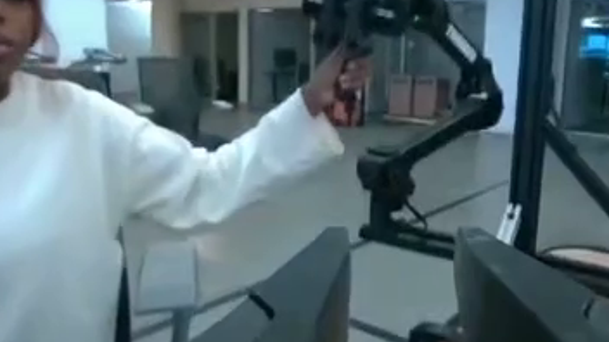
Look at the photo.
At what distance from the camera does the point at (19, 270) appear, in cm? Around 64 cm.
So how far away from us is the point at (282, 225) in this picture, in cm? Around 395 cm.
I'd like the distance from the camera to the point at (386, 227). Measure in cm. Around 97 cm.
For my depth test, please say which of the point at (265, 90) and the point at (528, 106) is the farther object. The point at (265, 90).
